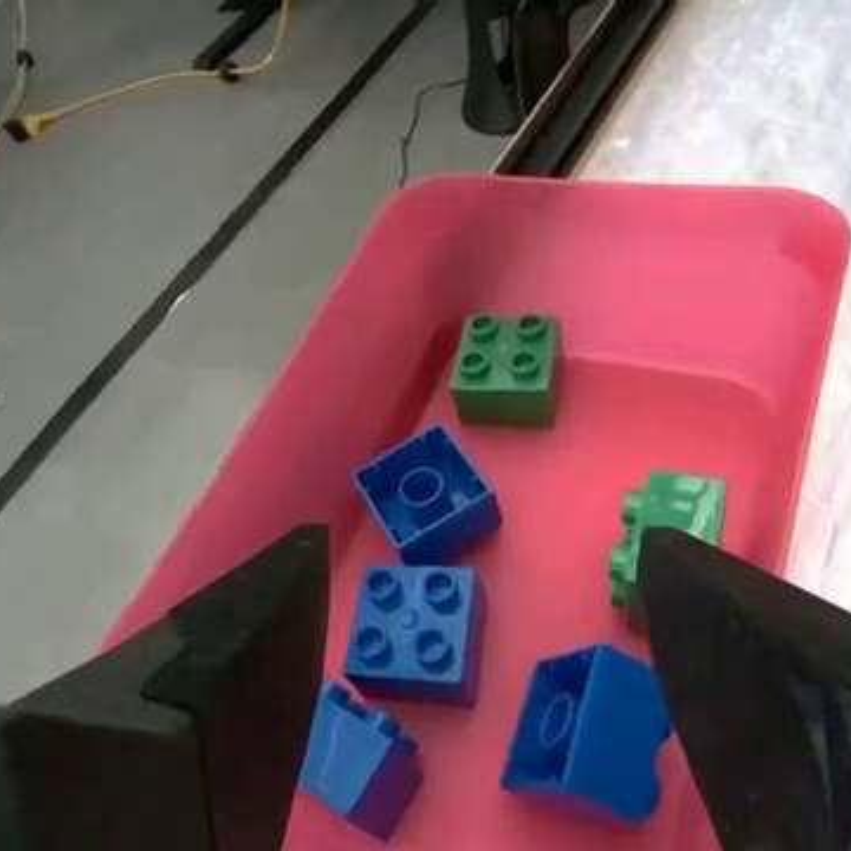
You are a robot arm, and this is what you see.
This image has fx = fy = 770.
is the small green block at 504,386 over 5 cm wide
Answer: Nope
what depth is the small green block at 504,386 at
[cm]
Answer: 24.2 cm
